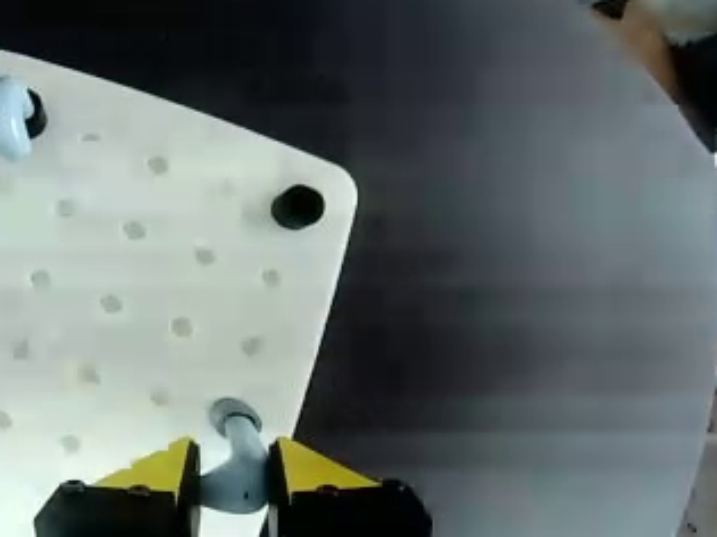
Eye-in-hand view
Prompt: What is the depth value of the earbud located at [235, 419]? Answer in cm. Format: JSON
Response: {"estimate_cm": 11.2}

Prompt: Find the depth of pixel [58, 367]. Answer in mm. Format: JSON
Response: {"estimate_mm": 104}

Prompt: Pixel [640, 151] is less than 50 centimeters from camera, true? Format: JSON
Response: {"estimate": true}

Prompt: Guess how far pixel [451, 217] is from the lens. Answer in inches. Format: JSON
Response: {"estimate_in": 6.9}

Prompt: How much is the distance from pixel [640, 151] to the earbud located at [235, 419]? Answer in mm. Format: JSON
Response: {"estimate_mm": 280}

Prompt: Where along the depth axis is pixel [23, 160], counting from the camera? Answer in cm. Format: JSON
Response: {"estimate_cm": 10.4}

